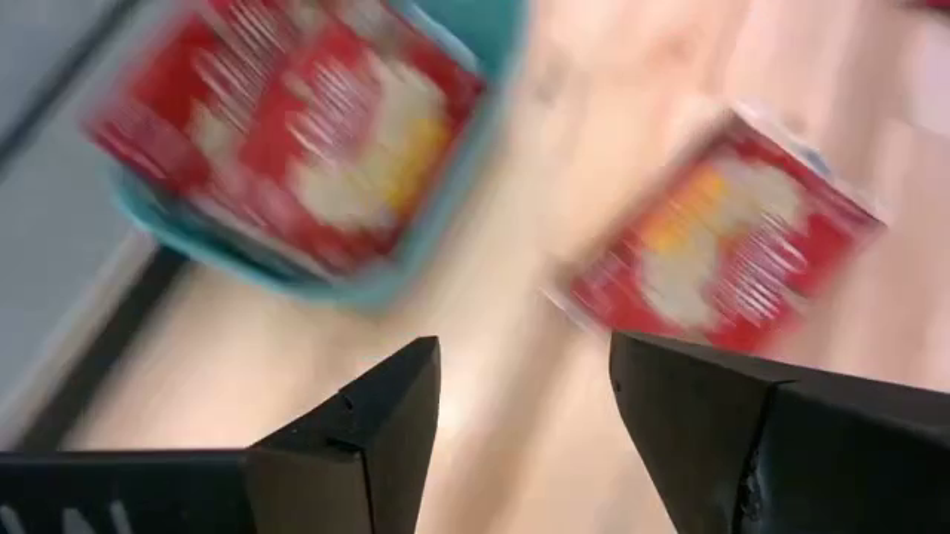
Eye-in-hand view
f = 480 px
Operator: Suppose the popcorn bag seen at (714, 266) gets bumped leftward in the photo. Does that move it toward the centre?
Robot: yes
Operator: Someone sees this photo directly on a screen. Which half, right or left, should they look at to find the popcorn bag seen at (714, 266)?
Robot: right
